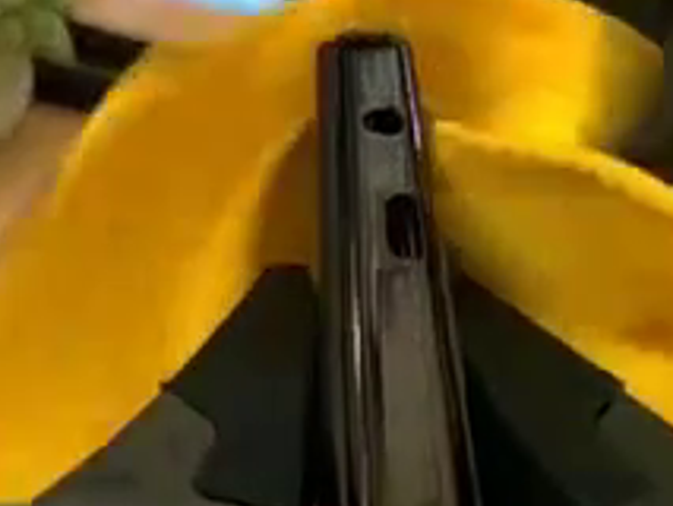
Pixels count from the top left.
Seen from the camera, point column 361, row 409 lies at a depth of 8.1 centimeters.
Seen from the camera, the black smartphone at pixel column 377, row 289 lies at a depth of 9.0 centimeters.
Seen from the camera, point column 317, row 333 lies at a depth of 9.0 centimeters.
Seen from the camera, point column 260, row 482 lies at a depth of 6.6 centimeters.
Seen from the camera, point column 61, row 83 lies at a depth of 66.4 centimeters.
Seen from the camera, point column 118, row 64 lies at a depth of 69.1 centimeters.
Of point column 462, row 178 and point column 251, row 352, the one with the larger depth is point column 462, row 178.
